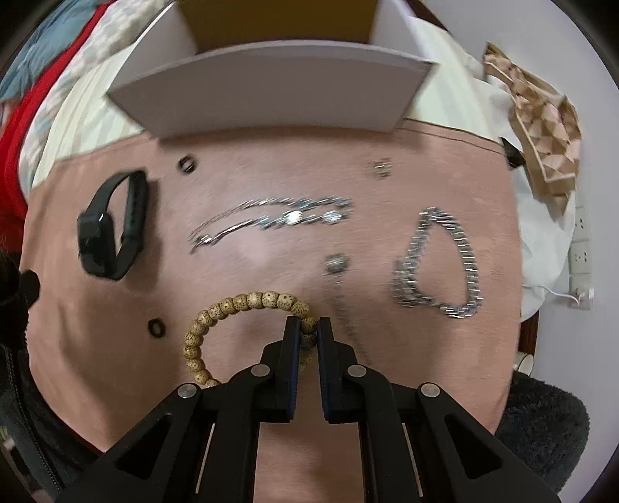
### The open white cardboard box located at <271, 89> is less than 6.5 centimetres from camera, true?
No.

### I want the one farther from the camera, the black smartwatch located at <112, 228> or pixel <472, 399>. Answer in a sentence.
Pixel <472, 399> is further.

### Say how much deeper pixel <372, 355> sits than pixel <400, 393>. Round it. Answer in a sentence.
Depth difference is 8 centimetres.

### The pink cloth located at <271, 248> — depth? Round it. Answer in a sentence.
It's 15 centimetres away.

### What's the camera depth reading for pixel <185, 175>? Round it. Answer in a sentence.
I'd estimate 16 centimetres.

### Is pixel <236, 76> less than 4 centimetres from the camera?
No.

